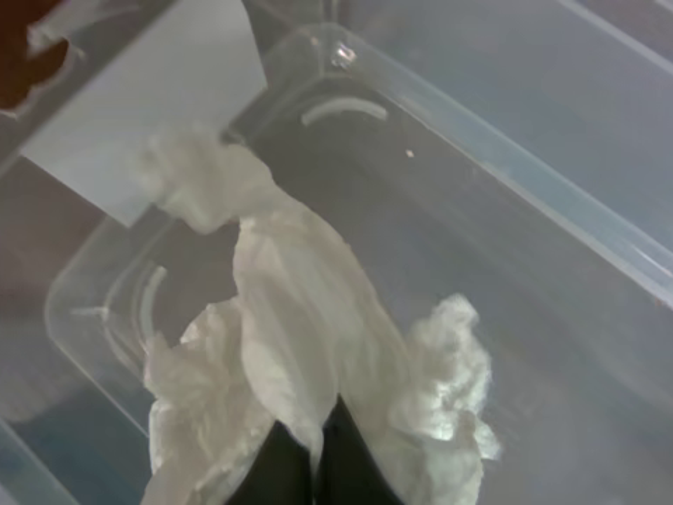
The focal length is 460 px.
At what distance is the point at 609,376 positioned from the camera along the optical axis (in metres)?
0.192

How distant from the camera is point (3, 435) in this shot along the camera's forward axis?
0.183 meters

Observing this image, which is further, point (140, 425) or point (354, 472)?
point (140, 425)

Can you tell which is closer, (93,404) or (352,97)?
(93,404)

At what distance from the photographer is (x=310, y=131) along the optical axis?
0.215 m

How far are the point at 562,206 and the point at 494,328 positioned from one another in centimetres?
6.4

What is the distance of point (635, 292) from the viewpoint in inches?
7.77

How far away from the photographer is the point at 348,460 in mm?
65

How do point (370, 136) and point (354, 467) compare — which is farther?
point (370, 136)

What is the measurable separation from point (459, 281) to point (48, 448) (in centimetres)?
18.7

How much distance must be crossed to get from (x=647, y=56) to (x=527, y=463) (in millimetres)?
205

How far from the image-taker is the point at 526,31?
0.231 metres

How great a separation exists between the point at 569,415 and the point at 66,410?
0.688ft

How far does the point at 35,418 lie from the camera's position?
0.608 ft

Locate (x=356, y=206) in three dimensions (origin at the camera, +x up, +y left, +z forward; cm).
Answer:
(2.1, -0.9, 20.9)

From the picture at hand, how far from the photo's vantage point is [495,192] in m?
0.208

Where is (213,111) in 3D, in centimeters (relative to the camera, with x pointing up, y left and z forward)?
(6.0, 5.3, 19.3)
